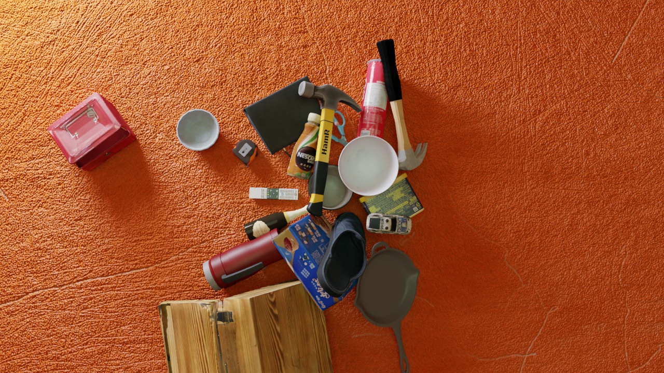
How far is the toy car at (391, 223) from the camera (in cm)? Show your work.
Opposite edges: (365, 222), (411, 225)
Physical span parallel to the image plane ≈ 11.1 cm
Apparent span = sqrt((411 - 365)^2 + (225 - 222)^2) = 46 px
Focal length ≈ 480 px
Depth = focal length * physical span / apparent span = 480 * 11.1 / 46 = 115.8 cm
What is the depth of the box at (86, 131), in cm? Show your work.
Opposite edges: (63, 154), (119, 112)
Physical span parallel to the image plane ≈ 17.2 cm
Apparent span = sqrt((119 - 63)^2 + (154 - 112)^2) = 70 px
Depth = focal length * physical span / apparent span = 480 * 17.2 / 70 = 117.9 cm
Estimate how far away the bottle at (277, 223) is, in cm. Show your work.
Opposite edges: (245, 232), (307, 210)
Physical span parallel to the image plane ≈ 16.5 cm
Apparent span = sqrt((307 - 245)^2 + (232 - 210)^2) = 66 px
Depth = focal length * physical span / apparent span = 480 * 16.5 / 66 = 120.0 cm
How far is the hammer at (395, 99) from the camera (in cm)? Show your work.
Opposite edges: (391, 39), (415, 168)
Physical span parallel to the image plane ≈ 33.1 cm
Apparent span = sqrt((415 - 391)^2 + (168 - 39)^2) = 131 px
Depth = focal length * physical span / apparent span = 480 * 33.1 / 131 = 121.3 cm
